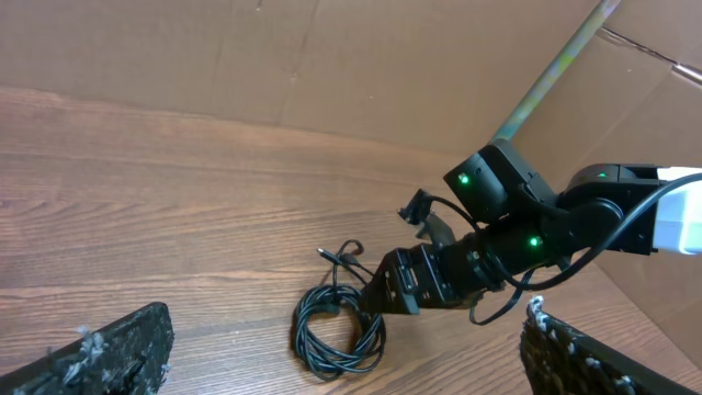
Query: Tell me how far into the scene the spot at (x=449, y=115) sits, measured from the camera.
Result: 96.2 centimeters
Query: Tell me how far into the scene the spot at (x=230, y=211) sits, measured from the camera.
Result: 53.9 centimeters
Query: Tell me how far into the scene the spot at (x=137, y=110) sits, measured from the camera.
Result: 62.5 centimeters
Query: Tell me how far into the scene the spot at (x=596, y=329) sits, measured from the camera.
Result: 69.5 centimeters
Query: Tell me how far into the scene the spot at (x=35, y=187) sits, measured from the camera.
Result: 43.7 centimeters
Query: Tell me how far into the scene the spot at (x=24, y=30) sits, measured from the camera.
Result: 51.1 centimeters
